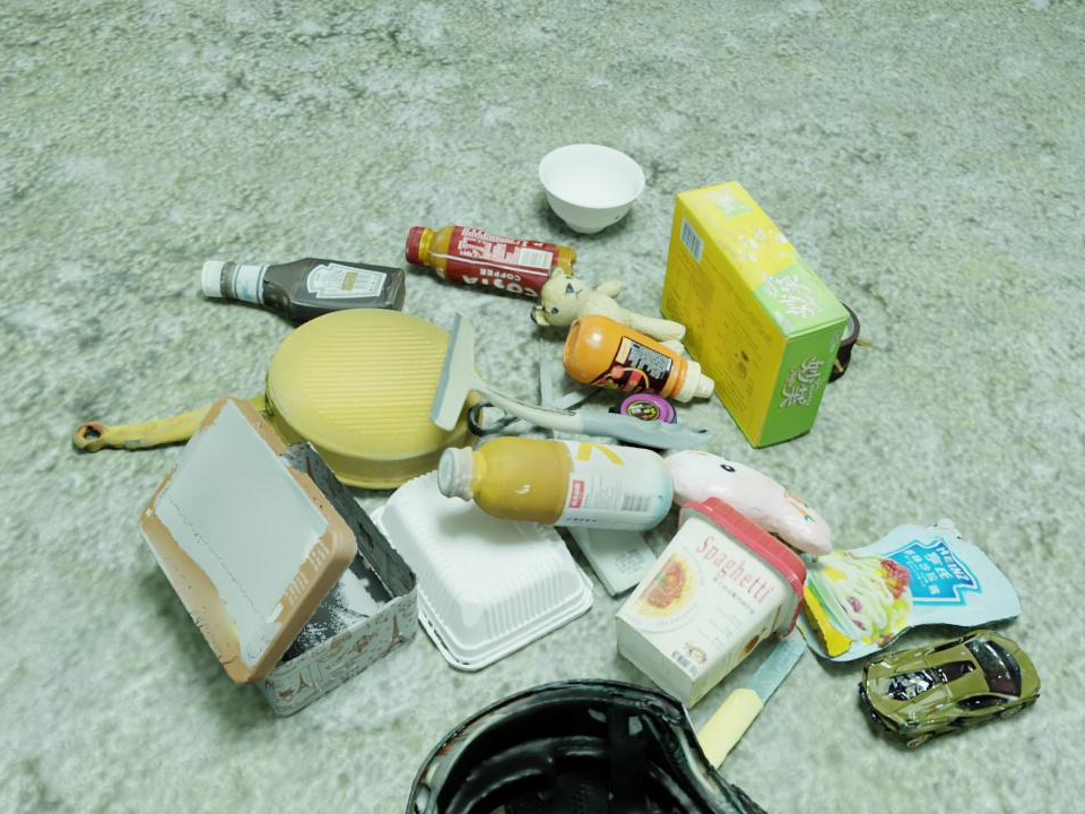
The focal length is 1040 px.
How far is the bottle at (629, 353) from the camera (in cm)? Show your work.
Edges: (563, 352), (714, 381)
True size ~ 14.7 cm
Size in pixels = sqrt((714 - 563)**2 + (381 - 352)**2) = 154 px
Depth = focal length * true size / size in pixels = 1040 * 14.7 / 154 = 99.3 cm
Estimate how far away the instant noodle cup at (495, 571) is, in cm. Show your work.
Edges: (435, 471), (528, 645)
True size ~ 16.0 cm
Size in pixels = sqrt((528 - 435)**2 + (645 - 471)**2) = 197 px
Depth = focal length * true size / size in pixels = 1040 * 16.0 / 197 = 84.5 cm
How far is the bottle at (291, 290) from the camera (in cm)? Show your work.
Edges: (202, 292), (404, 287)
True size ~ 20.2 cm
Size in pixels = sqrt((404 - 202)**2 + (292 - 287)**2) = 202 px
Depth = focal length * true size / size in pixels = 1040 * 20.2 / 202 = 104.0 cm
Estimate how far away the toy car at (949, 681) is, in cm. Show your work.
Edges: (866, 712), (1030, 659)
True size ~ 13.5 cm
Size in pixels = sqrt((1030 - 866)**2 + (712 - 659)**2) = 172 px
Depth = focal length * true size / size in pixels = 1040 * 13.5 / 172 = 81.6 cm
